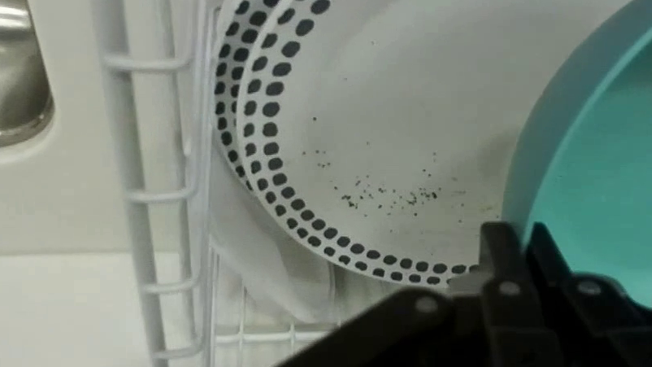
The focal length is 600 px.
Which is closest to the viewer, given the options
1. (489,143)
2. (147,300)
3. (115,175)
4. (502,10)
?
(147,300)

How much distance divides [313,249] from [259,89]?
120mm

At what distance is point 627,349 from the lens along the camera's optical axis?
92 mm

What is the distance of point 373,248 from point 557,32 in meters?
0.171

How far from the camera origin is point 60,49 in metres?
0.358

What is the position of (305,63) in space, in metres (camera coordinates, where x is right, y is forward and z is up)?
(-0.009, 0.268, 0.053)

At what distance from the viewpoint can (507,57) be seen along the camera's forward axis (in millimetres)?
270

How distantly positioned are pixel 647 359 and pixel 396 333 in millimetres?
43

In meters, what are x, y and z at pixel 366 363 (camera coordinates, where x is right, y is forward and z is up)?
(0.007, 0.101, -0.031)

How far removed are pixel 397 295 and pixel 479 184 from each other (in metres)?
0.226

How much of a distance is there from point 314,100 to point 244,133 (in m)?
0.036

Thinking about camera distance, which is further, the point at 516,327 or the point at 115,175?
the point at 115,175

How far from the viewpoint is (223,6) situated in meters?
0.300

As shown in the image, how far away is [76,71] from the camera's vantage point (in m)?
0.369

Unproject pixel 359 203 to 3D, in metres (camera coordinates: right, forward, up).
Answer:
(0.020, 0.343, -0.012)

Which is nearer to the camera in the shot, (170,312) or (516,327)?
(516,327)

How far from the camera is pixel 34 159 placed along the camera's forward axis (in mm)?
412

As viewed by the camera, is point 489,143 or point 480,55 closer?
point 480,55

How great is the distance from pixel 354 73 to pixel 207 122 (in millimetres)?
85

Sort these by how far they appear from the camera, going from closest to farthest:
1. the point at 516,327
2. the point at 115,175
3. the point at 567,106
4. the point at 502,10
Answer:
1. the point at 516,327
2. the point at 567,106
3. the point at 502,10
4. the point at 115,175

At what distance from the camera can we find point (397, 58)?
27.0cm

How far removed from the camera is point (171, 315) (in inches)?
17.73

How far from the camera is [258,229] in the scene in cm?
36.5
